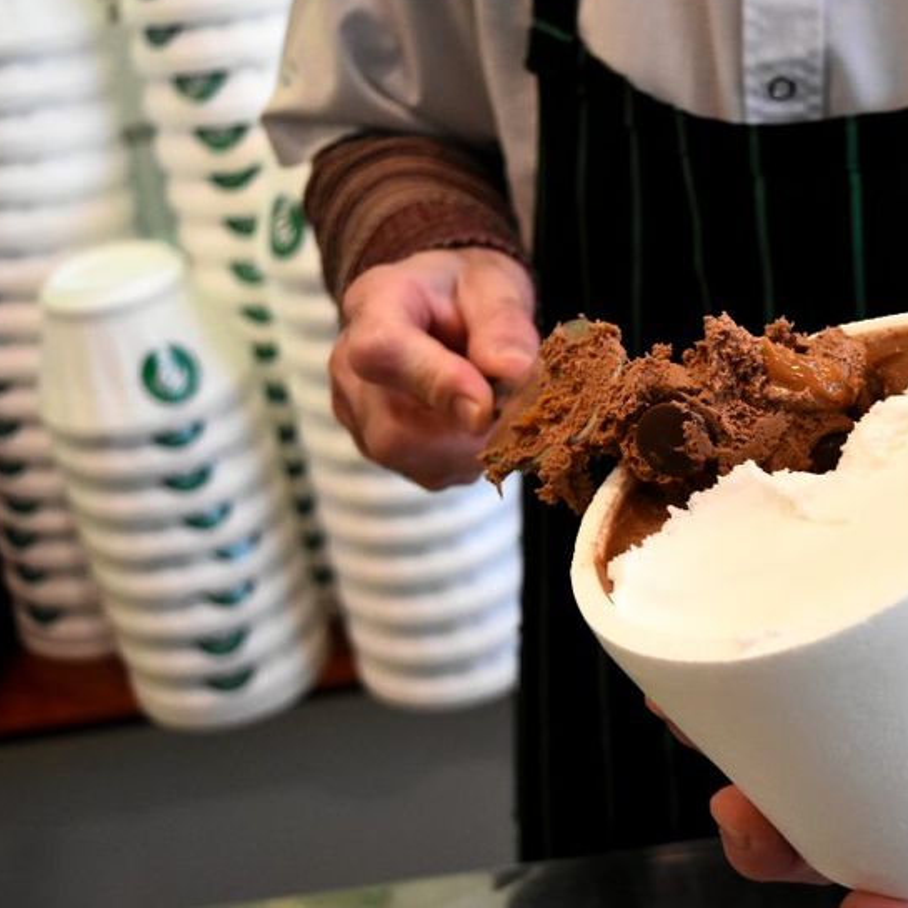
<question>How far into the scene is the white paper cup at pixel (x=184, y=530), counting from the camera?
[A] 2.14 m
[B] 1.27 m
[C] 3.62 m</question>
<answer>[B] 1.27 m</answer>
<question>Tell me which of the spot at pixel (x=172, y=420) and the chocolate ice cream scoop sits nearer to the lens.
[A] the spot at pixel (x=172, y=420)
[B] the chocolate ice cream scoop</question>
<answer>[B] the chocolate ice cream scoop</answer>
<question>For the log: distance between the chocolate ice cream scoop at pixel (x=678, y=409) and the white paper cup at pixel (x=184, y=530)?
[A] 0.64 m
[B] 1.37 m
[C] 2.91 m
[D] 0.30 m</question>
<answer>[A] 0.64 m</answer>
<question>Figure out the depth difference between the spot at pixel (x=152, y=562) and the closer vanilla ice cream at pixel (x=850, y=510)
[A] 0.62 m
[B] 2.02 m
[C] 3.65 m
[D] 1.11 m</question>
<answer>[A] 0.62 m</answer>
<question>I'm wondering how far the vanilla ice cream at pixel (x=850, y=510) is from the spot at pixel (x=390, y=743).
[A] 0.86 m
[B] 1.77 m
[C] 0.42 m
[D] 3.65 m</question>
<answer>[A] 0.86 m</answer>
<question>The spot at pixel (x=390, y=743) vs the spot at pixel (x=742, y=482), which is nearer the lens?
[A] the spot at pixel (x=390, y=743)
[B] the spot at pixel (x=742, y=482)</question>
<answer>[B] the spot at pixel (x=742, y=482)</answer>
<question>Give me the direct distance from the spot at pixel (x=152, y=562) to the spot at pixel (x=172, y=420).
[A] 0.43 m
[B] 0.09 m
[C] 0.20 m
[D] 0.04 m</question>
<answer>[B] 0.09 m</answer>
